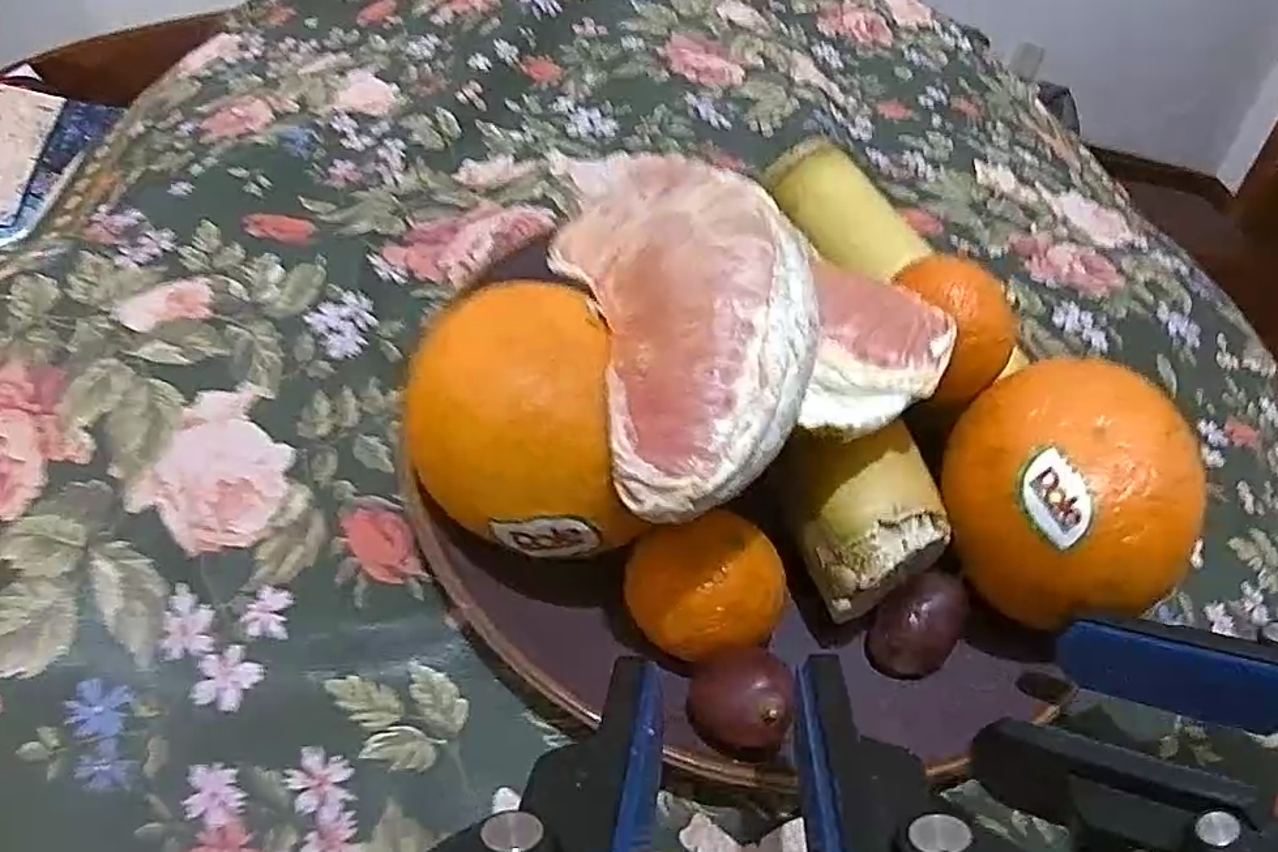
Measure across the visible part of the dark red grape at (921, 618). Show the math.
Actual span ≈ 2.7 cm
Opposite edges: (884, 672), (952, 575)
Span in the image = √((952 − 884)² + (672 − 575)²) = 118 px
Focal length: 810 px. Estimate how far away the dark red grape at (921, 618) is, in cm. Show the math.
Distance from the camera = focal length × actual span ÷ span in the image = 810 × 2.7 ÷ 118 = 18.5 cm
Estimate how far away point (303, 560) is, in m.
0.161
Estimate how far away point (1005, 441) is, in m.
0.170
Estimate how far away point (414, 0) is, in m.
0.412
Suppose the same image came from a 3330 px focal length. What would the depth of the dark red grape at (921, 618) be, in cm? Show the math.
Distance from the camera = focal length × actual span ÷ span in the image = 3330 × 2.7 ÷ 118 = 76.2 cm
